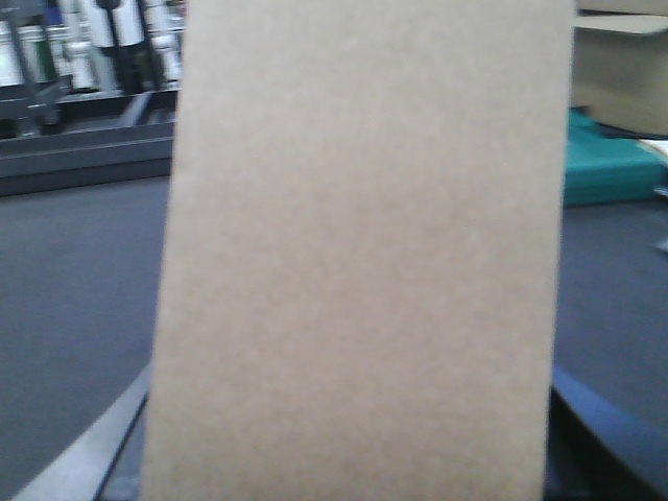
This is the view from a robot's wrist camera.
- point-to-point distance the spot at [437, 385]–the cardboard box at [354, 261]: 2.2 cm
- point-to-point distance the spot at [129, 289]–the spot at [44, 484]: 68.7 cm
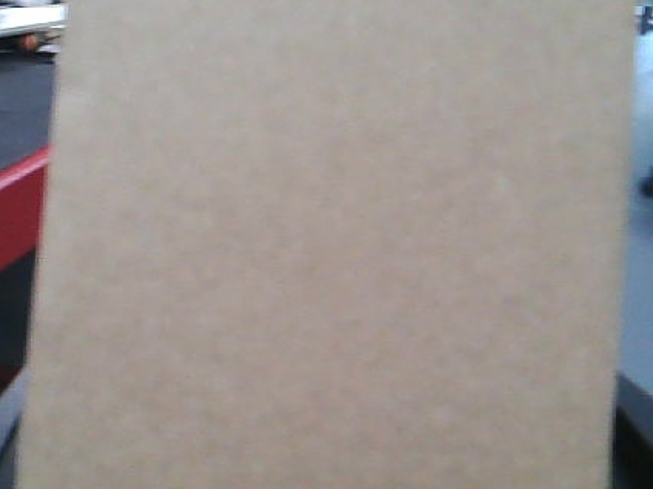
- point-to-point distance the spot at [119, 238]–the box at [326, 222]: 1.9 cm
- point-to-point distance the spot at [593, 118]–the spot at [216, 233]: 3.6 cm
